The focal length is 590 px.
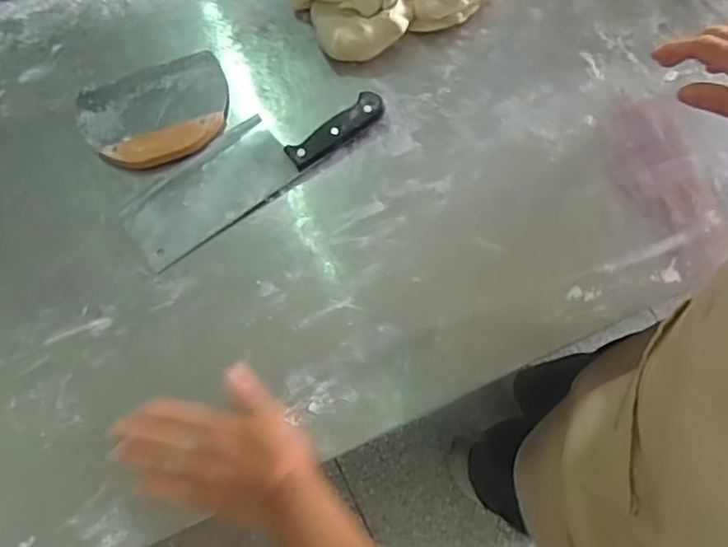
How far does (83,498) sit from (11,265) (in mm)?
237

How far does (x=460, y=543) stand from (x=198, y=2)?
42.80 inches

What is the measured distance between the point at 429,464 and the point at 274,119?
0.892 metres

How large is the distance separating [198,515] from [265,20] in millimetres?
505

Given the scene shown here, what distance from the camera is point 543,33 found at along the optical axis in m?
0.620

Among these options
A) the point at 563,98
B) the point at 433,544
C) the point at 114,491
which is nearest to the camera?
the point at 114,491

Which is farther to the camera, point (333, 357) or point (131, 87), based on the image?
point (131, 87)

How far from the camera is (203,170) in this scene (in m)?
0.598

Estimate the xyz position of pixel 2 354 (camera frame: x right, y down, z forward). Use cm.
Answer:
(-34.9, 7.8, 56.8)

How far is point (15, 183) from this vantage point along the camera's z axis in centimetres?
60.3

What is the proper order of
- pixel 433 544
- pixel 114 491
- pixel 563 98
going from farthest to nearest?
pixel 433 544, pixel 563 98, pixel 114 491

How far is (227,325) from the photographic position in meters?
0.565

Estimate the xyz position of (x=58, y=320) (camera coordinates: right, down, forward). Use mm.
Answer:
(-297, 45, 573)

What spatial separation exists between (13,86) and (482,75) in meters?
0.495

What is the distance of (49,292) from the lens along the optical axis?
57.8 cm

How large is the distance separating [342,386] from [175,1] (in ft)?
1.479

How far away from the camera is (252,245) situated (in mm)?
583

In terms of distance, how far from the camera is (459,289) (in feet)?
1.876

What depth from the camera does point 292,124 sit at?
60.3cm

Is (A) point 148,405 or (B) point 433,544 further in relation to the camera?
(B) point 433,544

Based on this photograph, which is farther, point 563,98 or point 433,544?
point 433,544

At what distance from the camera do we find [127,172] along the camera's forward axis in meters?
0.599

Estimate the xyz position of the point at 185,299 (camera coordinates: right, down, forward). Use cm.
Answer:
(-17.3, 2.5, 57.3)
